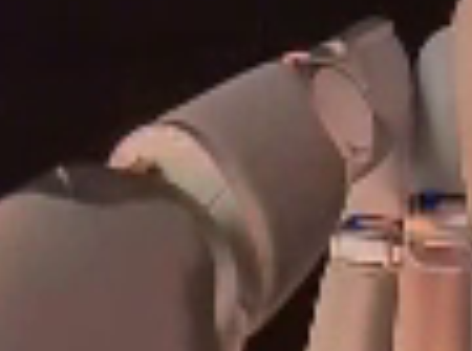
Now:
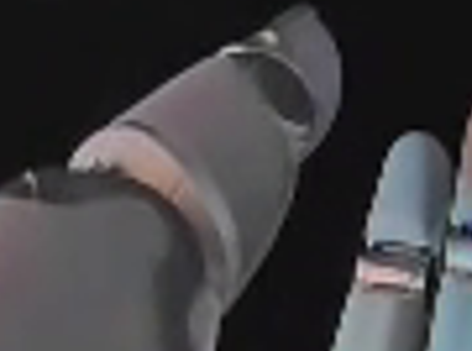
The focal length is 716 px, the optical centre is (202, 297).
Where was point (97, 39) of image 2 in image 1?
[3, 175]
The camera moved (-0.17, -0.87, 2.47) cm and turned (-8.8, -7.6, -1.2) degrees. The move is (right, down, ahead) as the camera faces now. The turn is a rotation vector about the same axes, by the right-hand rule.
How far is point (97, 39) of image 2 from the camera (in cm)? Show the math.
Match in image 1: (3, 175)
Lens distortion: too large to triangulate
Estimated depth ≈ 63.4 cm
